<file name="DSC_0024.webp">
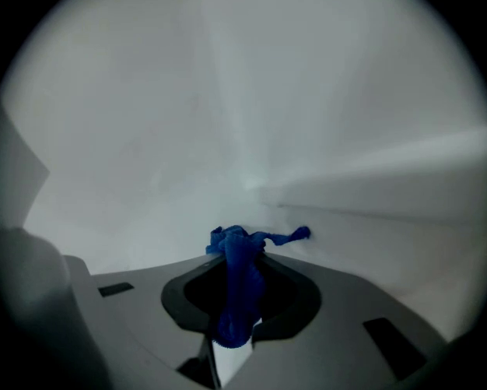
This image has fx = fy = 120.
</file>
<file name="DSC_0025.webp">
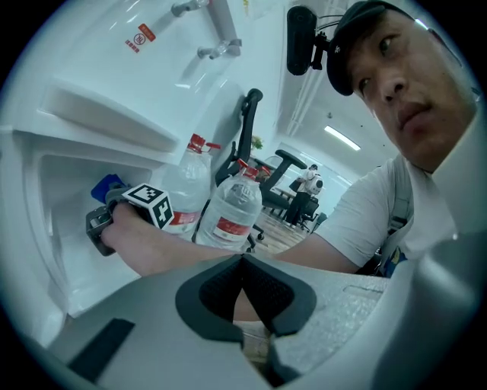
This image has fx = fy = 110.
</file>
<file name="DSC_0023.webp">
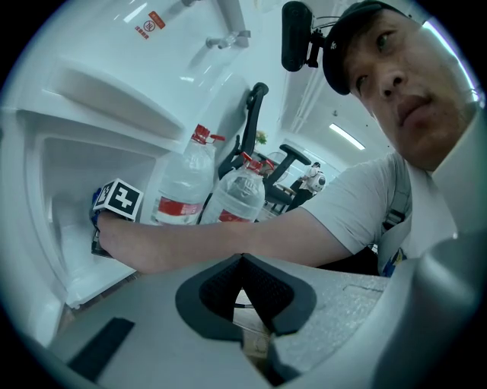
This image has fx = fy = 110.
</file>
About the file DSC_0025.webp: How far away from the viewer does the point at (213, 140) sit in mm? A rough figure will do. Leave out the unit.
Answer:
711
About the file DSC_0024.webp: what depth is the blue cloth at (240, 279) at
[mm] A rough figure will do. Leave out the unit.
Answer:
82
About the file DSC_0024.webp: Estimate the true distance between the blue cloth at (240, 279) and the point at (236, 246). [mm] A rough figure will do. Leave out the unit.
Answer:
27
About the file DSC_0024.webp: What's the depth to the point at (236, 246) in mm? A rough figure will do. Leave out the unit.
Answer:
91
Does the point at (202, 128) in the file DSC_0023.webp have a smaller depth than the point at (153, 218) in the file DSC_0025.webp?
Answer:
No
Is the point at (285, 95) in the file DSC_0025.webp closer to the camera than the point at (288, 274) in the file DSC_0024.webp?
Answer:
No
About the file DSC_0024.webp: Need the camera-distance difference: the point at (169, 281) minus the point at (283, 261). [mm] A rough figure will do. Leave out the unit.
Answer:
-24
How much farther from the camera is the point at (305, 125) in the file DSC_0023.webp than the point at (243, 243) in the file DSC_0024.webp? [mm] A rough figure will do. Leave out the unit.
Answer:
2082
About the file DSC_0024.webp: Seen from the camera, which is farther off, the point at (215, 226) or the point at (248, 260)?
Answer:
point at (215, 226)
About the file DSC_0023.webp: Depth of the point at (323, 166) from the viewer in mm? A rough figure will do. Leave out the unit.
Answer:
2593
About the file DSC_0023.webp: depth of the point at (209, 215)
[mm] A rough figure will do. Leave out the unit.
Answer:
538
